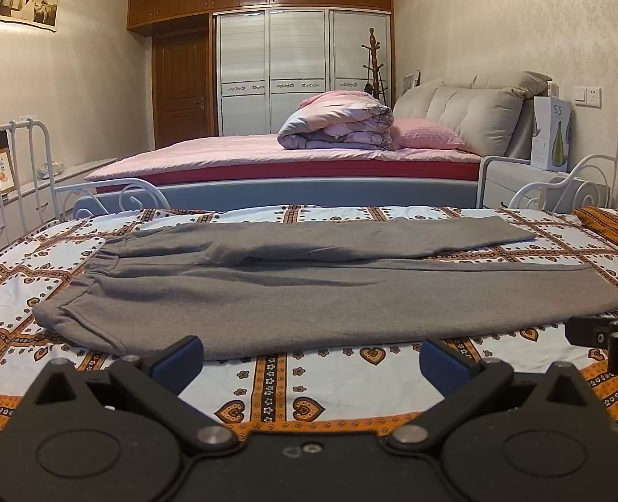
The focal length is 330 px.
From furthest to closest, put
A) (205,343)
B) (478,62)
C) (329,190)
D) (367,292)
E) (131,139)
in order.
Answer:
(131,139)
(478,62)
(329,190)
(367,292)
(205,343)

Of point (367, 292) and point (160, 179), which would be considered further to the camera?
point (160, 179)

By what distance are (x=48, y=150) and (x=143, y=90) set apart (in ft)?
12.46

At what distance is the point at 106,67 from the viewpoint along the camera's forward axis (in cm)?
280.7

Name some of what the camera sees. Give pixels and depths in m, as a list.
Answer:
- pants (277,292): 0.416 m
- bedspread (277,386): 0.275 m

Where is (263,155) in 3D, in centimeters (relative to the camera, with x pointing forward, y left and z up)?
(135.3, 19.3, 40.1)

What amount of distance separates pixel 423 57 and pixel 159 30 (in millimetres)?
3362

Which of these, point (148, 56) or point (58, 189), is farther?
point (148, 56)

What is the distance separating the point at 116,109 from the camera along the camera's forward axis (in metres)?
3.15

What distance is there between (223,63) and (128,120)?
1.36 metres

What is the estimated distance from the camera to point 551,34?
1.01 m

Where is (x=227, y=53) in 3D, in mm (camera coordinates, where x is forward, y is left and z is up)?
(3425, 987, 2382)

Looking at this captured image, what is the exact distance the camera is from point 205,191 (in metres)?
1.30

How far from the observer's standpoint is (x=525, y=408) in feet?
0.20

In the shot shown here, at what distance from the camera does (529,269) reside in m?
0.47

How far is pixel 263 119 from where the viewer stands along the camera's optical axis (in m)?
3.73

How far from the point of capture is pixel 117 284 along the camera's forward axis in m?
0.40

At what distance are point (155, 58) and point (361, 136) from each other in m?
3.85
